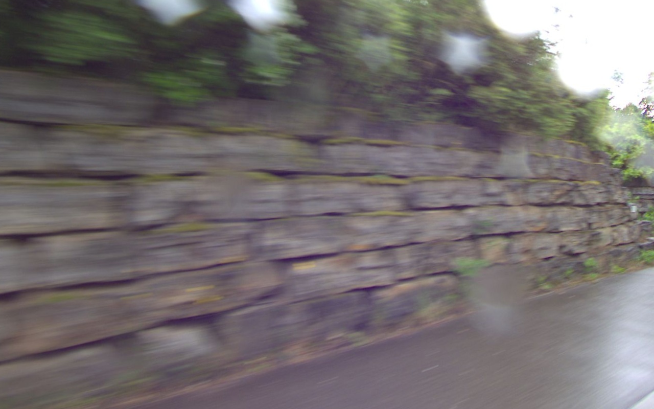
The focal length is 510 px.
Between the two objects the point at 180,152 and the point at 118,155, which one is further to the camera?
the point at 180,152

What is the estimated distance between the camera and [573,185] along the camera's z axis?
7687mm

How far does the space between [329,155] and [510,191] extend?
10.2ft

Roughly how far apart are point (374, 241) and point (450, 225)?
1.27m

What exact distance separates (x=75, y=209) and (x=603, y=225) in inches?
322

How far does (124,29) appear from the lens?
3805 millimetres

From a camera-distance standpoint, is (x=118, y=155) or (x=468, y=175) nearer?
(x=118, y=155)

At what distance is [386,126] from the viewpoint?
563 cm

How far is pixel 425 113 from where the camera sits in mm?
6384

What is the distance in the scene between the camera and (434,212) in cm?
570

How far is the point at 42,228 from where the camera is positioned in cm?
343

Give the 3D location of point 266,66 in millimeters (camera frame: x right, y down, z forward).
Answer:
(-502, -1127, 4324)

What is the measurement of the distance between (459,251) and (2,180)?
4362 mm

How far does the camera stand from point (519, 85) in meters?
6.42

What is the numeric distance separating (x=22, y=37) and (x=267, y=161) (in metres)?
1.92

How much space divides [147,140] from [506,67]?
14.4 ft

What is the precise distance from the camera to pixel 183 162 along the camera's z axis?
4026 mm

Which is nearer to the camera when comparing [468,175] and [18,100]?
[18,100]

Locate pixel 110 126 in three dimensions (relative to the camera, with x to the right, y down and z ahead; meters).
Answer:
(-1.52, -0.54, 3.74)

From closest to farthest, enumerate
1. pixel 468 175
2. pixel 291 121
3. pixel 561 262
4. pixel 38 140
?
pixel 38 140 → pixel 291 121 → pixel 468 175 → pixel 561 262

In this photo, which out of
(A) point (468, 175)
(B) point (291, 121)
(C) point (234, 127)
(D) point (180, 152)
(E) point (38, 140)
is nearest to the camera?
(E) point (38, 140)

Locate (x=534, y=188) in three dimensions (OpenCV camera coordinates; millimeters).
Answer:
(2994, -214, 7072)

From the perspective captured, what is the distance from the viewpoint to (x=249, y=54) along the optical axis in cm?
427
